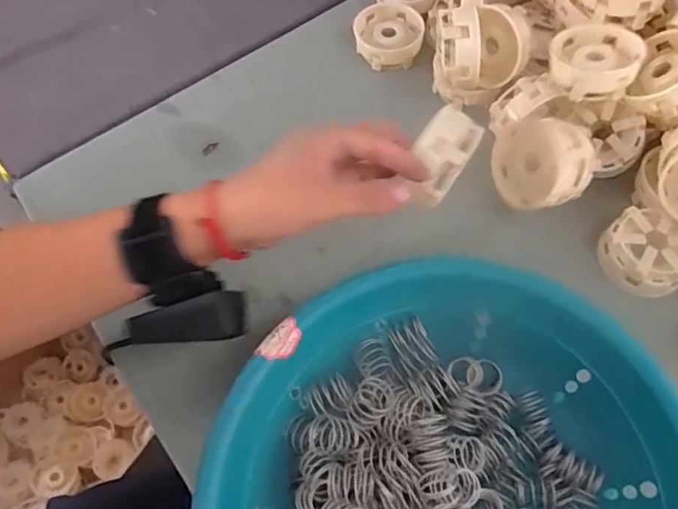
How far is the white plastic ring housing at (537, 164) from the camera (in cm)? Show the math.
Edges: (490, 164), (596, 164)
True span: about 8.4 cm
Span in the image = 596 - 490 = 106 px
Focal length: about 540 px
Distance from the camera = focal length * true span / span in the image = 540 * 8.4 / 106 = 42.8 cm
